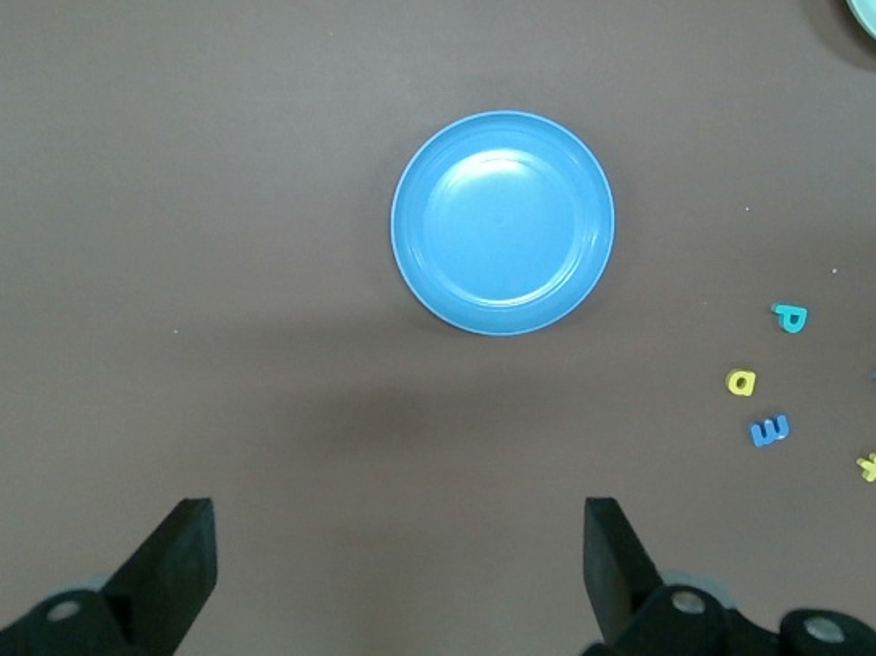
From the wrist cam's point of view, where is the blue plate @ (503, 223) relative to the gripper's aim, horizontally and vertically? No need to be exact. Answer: It needs 65 mm right and 73 mm up.
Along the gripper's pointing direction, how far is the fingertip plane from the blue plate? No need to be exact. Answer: About 409 mm along the axis.
